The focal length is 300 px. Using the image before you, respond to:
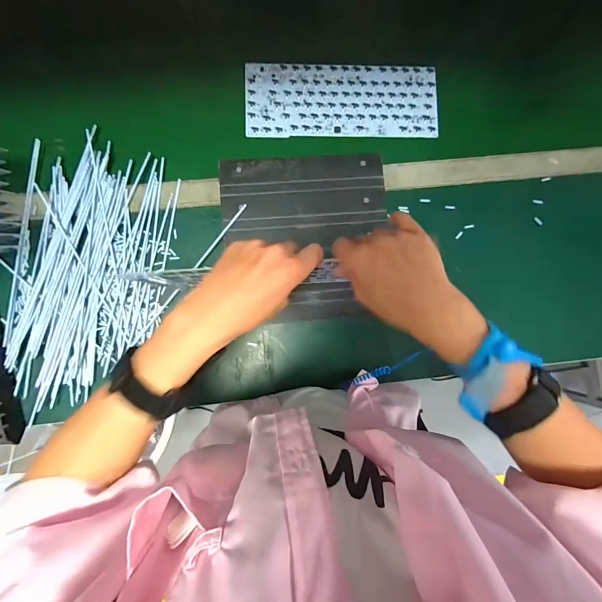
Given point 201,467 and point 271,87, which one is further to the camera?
point 271,87

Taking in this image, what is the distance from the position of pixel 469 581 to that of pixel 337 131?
53.3 centimetres

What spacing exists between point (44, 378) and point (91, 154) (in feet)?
1.10

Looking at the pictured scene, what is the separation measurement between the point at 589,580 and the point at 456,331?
0.14 meters

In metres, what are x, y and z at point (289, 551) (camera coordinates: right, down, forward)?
(-0.006, 0.133, 0.158)

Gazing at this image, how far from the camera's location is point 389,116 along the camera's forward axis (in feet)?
1.60

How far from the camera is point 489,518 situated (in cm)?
17.5

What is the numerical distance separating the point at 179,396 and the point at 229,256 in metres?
0.11

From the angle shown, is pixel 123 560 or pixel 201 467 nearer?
pixel 123 560

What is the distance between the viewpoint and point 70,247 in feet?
1.43

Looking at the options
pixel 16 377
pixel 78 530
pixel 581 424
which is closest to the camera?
pixel 78 530

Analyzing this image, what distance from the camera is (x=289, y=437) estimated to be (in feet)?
0.76

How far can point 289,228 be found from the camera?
44.7 centimetres

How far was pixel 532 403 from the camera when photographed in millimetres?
219

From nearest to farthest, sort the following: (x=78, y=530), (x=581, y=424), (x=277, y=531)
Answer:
1. (x=277, y=531)
2. (x=78, y=530)
3. (x=581, y=424)

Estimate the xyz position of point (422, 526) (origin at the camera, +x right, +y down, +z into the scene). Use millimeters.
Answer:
(64, 119, 158)

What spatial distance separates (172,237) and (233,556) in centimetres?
40.9

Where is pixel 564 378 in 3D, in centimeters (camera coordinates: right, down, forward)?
(110.0, 32.5, 124.5)

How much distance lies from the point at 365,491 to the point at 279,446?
0.07m

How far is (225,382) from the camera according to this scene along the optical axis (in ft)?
1.44

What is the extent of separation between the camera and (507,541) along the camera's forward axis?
16.2 centimetres

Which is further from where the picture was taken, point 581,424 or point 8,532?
point 581,424

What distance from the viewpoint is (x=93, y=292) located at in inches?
17.19
